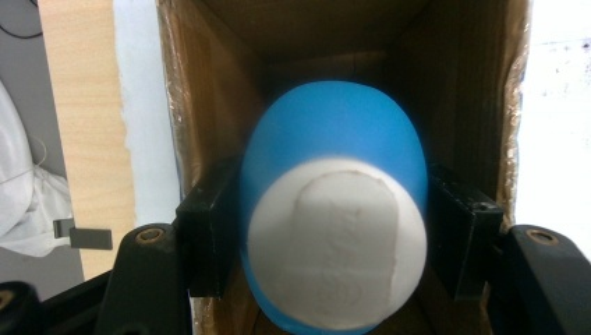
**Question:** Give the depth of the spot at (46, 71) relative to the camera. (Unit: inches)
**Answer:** 37.9 inches.

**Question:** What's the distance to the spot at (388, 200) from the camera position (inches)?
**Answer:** Roughly 2.6 inches.

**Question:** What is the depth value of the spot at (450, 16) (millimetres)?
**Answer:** It's roughly 118 millimetres from the lens.

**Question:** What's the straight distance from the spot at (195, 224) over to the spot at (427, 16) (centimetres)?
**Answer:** Looks like 13.9 centimetres.

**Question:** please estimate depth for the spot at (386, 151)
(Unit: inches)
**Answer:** About 3.0 inches from the camera.

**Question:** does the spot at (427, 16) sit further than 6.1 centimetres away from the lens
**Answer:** yes

